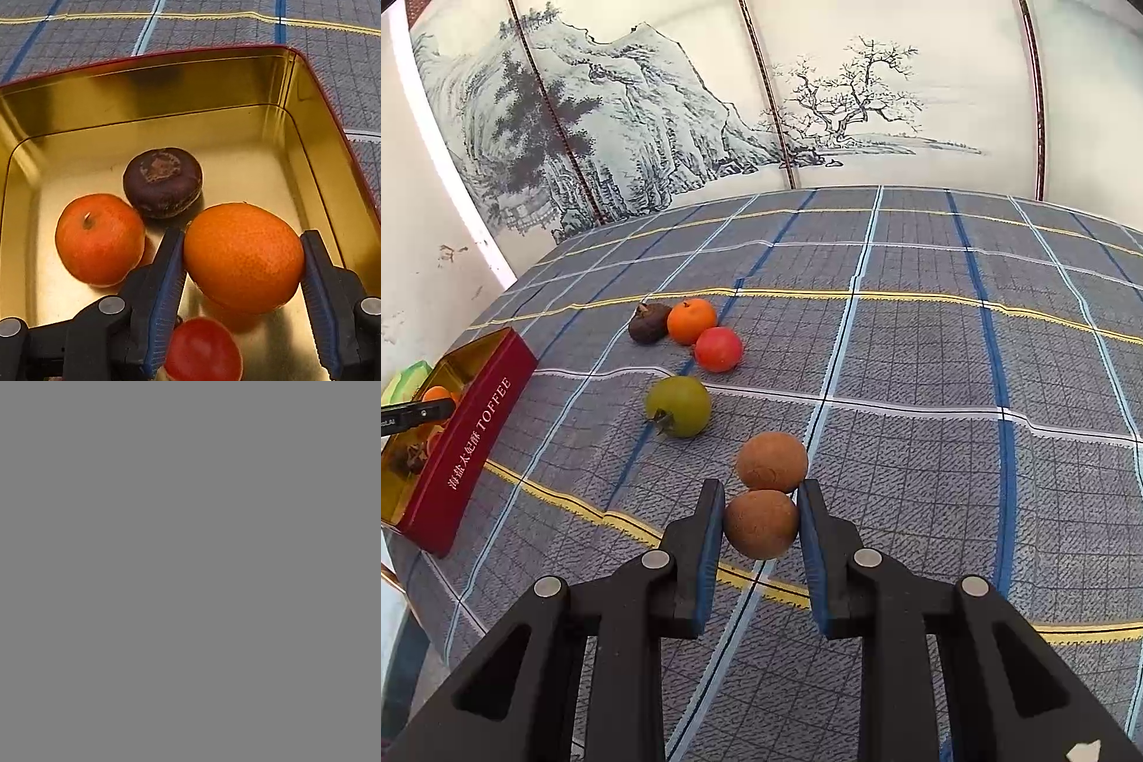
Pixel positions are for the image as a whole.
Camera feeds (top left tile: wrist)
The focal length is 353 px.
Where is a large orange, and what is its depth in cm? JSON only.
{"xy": [244, 256], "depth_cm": 9.6}
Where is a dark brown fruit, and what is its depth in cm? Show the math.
Position in the image: (162, 181)
Edge pixels: (140, 154), (187, 210)
Apparent span = √((187 − 140)² + (210 − 154)²) = 73 px
Real span ≈ 3.5 cm
Depth = focal length × real span / apparent span = 353 × 3.5 / 73 = 16.9 cm
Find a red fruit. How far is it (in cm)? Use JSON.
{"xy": [204, 356], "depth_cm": 11.1}
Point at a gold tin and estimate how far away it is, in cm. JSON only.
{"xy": [148, 86], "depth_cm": 18.1}
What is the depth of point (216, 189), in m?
0.182
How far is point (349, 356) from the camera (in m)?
0.063
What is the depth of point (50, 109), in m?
0.174
